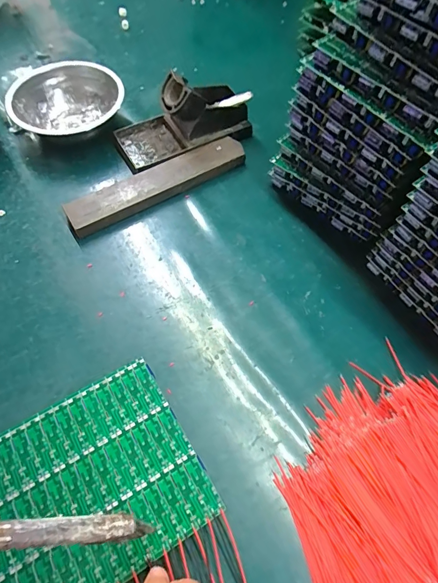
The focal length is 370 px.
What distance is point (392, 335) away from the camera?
1.101 ft

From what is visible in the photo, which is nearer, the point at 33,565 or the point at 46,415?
the point at 33,565

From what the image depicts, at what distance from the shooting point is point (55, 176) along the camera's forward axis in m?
0.41

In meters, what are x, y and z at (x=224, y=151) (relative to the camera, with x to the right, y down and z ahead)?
(0.006, -0.155, 0.414)

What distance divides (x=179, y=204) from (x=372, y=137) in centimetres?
19.5

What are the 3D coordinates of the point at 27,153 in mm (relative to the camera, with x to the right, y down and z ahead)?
(-216, -156, 417)

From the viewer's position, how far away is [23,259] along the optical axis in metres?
0.36

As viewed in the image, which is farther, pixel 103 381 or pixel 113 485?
pixel 103 381

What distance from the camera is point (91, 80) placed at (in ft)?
1.47

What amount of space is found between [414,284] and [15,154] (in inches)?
17.20

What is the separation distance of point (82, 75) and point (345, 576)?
1.806 feet

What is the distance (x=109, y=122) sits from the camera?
1.344 feet

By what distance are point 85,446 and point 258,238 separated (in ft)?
0.80

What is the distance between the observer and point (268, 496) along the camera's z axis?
0.27 m

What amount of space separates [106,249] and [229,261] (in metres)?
0.12

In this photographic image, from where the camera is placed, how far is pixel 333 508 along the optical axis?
0.26m

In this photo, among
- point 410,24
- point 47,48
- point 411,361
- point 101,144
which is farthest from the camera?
point 47,48

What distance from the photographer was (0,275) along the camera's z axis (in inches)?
13.60

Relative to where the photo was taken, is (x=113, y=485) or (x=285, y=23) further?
(x=285, y=23)

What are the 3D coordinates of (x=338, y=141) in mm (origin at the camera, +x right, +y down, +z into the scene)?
(101, -127, 318)

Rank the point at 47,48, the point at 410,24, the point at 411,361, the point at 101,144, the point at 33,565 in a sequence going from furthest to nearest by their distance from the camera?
1. the point at 47,48
2. the point at 101,144
3. the point at 411,361
4. the point at 410,24
5. the point at 33,565

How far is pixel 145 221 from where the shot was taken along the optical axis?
0.39m

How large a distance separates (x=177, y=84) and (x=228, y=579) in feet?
1.42
